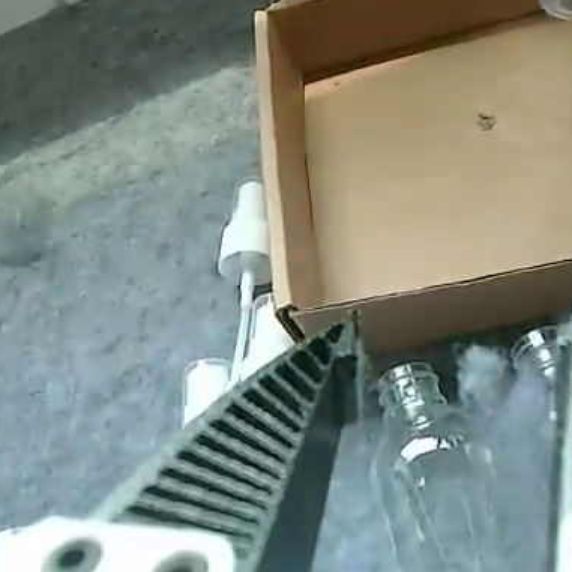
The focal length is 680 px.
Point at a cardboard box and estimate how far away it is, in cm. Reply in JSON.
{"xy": [482, 161], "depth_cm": 26.9}
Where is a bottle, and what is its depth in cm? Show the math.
Pixel: (431, 476)
Opposite edges: (377, 491), (494, 473)
Size in the image = √((494 − 377)² + (491 − 473)²) = 118 px
Physical size ≈ 3.6 cm
Distance = focal length × physical size / size in the image = 680 × 3.6 / 118 = 20.7 cm
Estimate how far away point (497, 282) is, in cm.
20.0
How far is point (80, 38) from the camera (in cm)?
37.8
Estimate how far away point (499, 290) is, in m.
0.20
